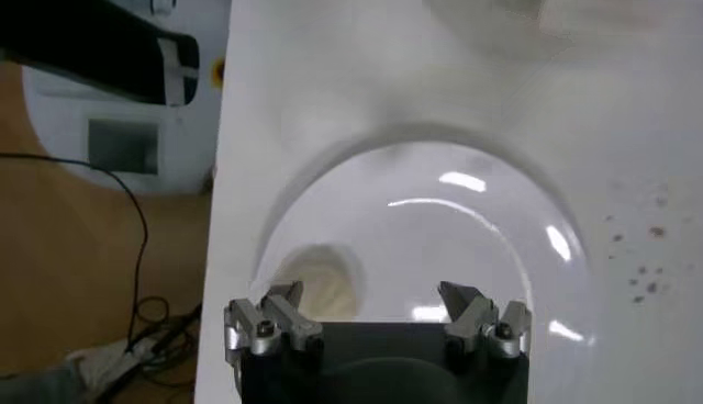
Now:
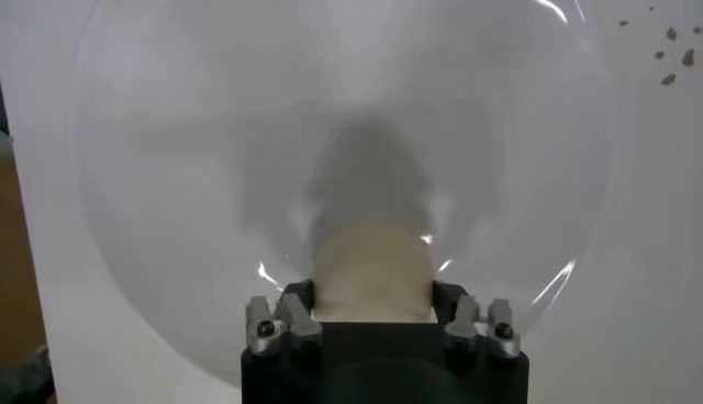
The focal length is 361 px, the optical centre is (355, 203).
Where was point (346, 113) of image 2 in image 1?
[422, 283]
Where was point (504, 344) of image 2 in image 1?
on the gripper
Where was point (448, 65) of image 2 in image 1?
[493, 265]
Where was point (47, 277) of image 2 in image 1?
[204, 352]
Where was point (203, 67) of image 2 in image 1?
[338, 240]
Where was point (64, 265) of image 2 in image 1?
[216, 346]
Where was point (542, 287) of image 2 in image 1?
out of view
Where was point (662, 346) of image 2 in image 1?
out of view
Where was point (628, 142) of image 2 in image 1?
[607, 334]
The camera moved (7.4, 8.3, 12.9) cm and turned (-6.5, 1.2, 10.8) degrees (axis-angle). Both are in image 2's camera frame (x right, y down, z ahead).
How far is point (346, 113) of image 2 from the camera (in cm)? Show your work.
In image 1: (422, 283)
Lens distortion: small
With the camera's turn undone = (422, 283) rotated by (6.5, -1.2, -10.8) degrees = (423, 228)
Disparity in y = 228 − 113 = 115 px
Pixels from centre = 228 − 203 = 25 px
Depth = (focal length × move down − pixels from centre × move ahead) ÷ disparity = (361 × 8.3 − 25 × 12.9) ÷ 115 = (2996.3 − 322.5) ÷ 115 = 2673.8 ÷ 115 = 23.3 cm
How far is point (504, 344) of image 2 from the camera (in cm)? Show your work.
In image 1: it moves with the camera, so can't triangulate
Depth by eye ≈ 14.7 cm
